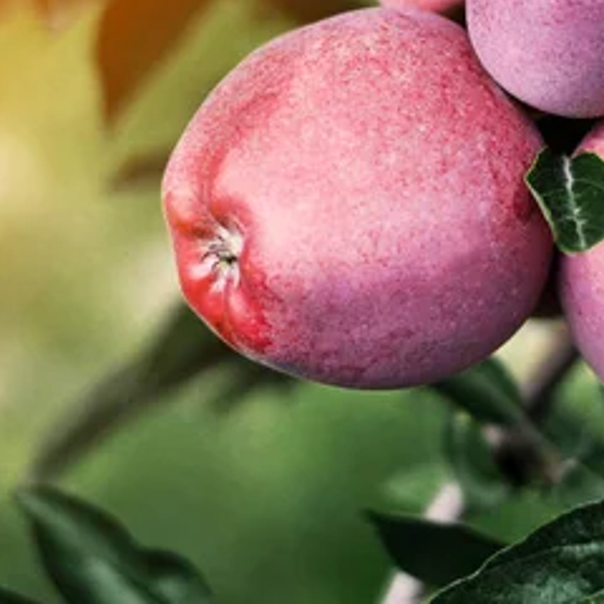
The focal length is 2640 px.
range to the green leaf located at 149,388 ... 72cm.
